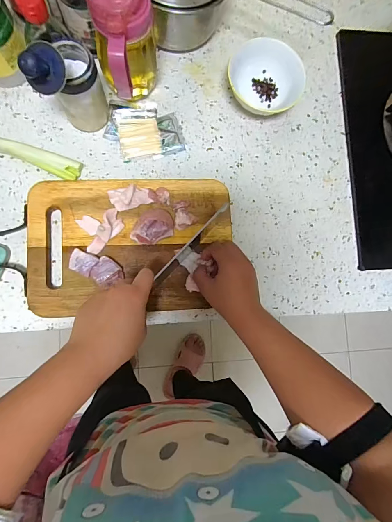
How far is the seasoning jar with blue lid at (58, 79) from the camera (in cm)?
40.0
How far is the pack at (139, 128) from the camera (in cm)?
47.8
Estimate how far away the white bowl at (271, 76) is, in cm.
49.4
